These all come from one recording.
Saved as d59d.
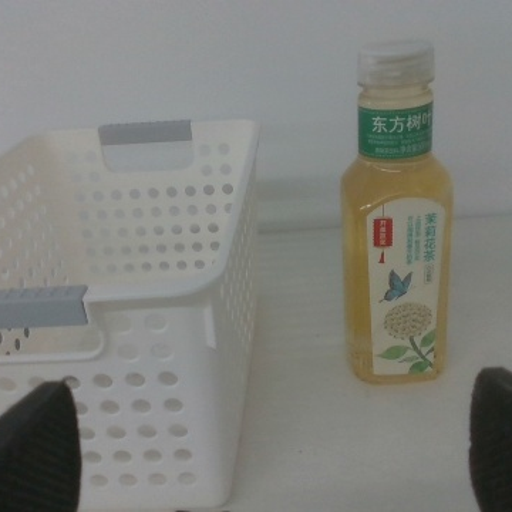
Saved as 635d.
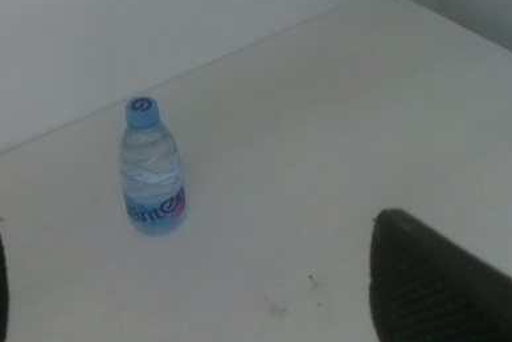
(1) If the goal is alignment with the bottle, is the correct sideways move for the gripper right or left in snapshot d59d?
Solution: Right
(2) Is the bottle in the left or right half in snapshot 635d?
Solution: Left
